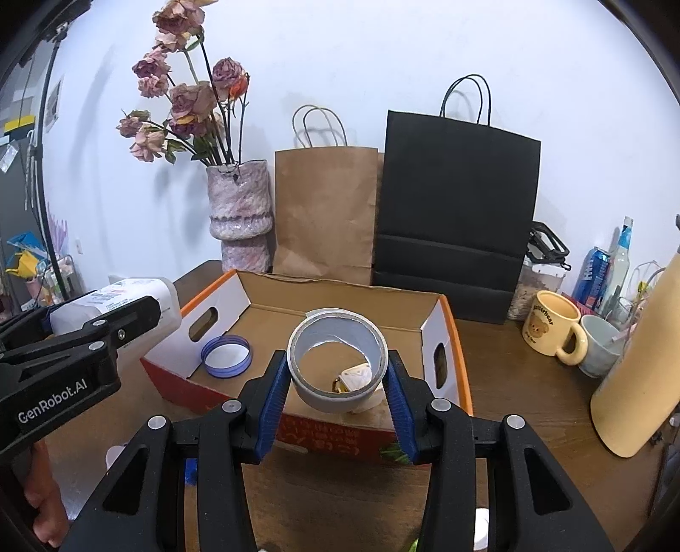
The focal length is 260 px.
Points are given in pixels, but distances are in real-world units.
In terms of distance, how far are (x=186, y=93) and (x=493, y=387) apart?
594 millimetres

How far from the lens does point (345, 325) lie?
0.122 meters

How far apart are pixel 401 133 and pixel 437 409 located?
37.1cm

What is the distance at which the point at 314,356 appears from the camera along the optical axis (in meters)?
0.331

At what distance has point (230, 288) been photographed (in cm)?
38.1

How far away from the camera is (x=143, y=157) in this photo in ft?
1.064

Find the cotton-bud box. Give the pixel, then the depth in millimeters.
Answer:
(157,288), 137 millimeters

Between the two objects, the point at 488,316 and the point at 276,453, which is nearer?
the point at 276,453

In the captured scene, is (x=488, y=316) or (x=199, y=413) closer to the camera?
(x=199, y=413)

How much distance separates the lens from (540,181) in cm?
36.3

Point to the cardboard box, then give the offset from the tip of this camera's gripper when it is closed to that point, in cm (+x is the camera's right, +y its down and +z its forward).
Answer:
(434,323), offset (13.2, 1.2, 20.5)

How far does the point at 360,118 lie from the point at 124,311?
0.477 m

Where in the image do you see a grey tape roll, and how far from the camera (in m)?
(327, 399), 0.096 m

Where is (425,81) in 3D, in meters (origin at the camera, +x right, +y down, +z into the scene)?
(0.163, -0.375, 0.343)

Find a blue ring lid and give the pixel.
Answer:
[227,356]

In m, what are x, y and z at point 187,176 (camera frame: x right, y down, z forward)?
(-0.387, -0.292, 0.556)

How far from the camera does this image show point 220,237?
45.5 cm

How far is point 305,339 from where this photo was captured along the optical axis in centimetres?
11.9

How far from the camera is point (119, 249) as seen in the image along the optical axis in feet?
2.515

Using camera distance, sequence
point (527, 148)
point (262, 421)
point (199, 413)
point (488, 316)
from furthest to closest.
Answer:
point (488, 316) > point (527, 148) > point (199, 413) > point (262, 421)

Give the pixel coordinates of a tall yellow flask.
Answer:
(637, 373)

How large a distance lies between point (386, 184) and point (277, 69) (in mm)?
358
